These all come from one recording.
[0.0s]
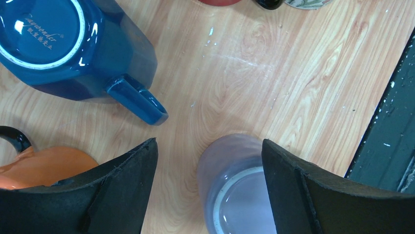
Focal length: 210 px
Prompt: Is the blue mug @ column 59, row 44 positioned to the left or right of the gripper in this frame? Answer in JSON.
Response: {"value": "left"}

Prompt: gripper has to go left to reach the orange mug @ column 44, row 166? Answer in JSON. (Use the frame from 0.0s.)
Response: {"value": true}

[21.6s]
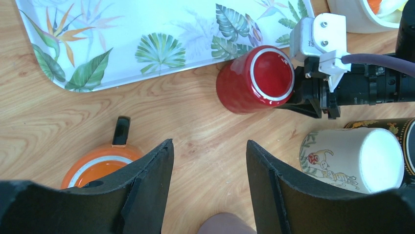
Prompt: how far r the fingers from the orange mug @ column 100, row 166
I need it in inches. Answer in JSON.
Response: {"value_in": 4.4}

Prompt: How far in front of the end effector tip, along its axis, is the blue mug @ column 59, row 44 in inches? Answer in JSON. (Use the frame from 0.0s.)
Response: {"value_in": 0.7}

